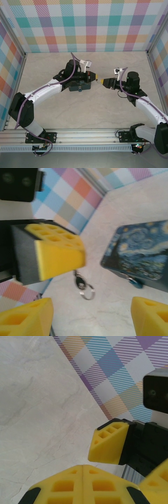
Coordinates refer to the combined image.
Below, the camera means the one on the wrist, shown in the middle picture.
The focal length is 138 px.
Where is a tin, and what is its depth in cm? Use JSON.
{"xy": [147, 252], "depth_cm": 27.1}
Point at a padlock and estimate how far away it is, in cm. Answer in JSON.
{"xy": [133, 282], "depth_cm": 31.4}
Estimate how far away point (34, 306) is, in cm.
7.8
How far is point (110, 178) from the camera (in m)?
0.733
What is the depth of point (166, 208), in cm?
39.6
